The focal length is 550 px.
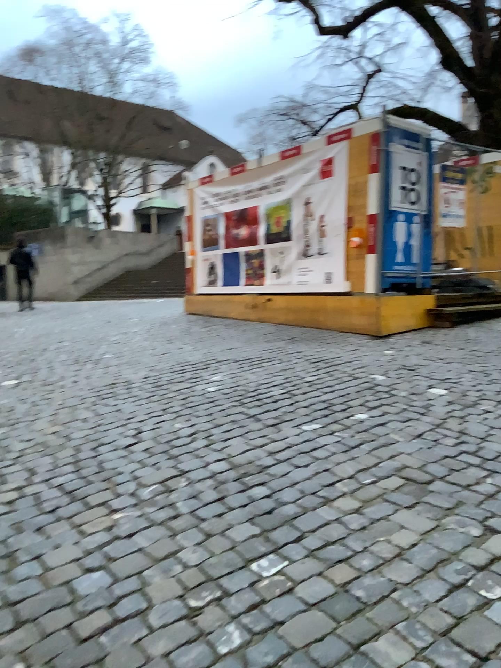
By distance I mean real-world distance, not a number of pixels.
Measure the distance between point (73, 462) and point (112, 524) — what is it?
86 centimetres

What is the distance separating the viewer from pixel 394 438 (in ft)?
11.4

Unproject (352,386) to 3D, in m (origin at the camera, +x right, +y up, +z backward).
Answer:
(0.88, -0.51, -4.72)

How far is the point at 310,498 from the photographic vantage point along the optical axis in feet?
8.98

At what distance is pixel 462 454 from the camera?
10.5ft

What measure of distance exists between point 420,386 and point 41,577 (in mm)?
3339

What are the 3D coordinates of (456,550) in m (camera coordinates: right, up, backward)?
(0.84, -0.91, -2.25)

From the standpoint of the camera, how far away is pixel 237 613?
192 cm

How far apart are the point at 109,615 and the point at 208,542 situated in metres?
0.54

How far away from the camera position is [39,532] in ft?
8.25

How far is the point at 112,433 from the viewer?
148 inches

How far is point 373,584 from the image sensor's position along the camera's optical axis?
2045mm

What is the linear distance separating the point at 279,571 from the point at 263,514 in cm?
46

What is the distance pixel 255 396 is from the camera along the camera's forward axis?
4.50 metres

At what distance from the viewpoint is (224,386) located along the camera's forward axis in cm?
484

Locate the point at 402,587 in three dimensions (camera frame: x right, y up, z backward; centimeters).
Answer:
(56, -95, -202)

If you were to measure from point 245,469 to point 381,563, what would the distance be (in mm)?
1073
